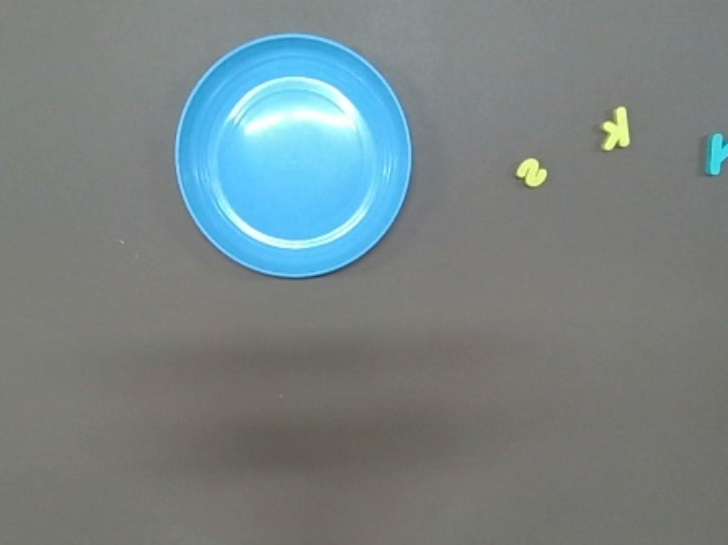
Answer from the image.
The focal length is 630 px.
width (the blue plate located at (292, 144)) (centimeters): 20
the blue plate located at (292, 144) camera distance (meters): 0.54
